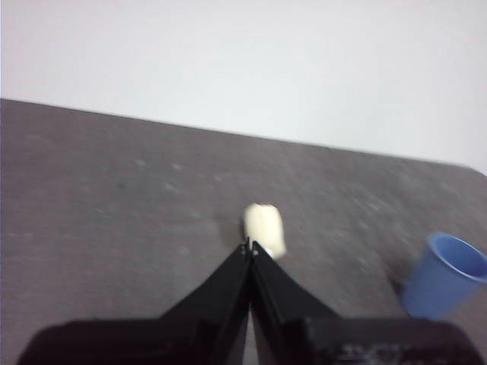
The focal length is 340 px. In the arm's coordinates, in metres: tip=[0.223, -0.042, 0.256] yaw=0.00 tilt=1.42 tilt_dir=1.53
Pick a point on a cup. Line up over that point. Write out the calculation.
Cup: at (447, 276)
Where the gripper would land: below the image
Offset right in the image ≈ 0.283 m
Offset up in the image ≈ 0.207 m
Image right, in the arm's axes = (cos(yaw), sin(yaw)) = (cos(0.00), sin(0.00)) = (1.000, 0.000)
Image up, in the arm's axes = (-sin(yaw), cos(yaw)) = (0.000, 1.000)
Move = offset right * image right + offset up * image up = 0.283 * (1.000, 0.000) + 0.207 * (0.000, 1.000) = (0.283, 0.207) m
Target = tip + move = (0.223, -0.042) + (0.283, 0.207) = (0.506, 0.165) m
Distance to move = sqrt(0.283^2 + 0.207^2) = 0.351 m
Lined up already (within 0.02 m)? 0.351 >= 0.02, so no
